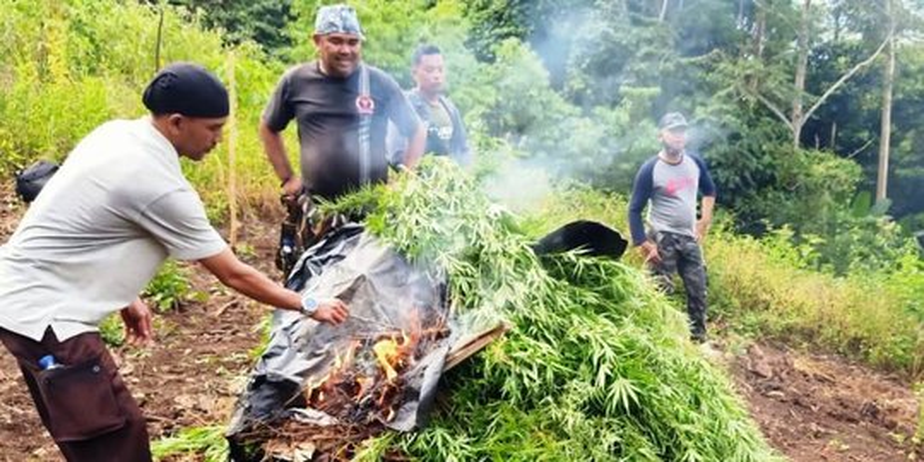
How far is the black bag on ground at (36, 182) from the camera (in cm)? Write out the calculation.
Edge pixels: (54, 162), (23, 201)
Actual size ≈ 17.5 cm
Size in the image = sqrt((54 - 23)^2 + (201 - 162)^2) = 50 px
Focal length ≈ 900 px
Distance = focal length * actual size / size in the image = 900 * 17.5 / 50 = 315.0 cm
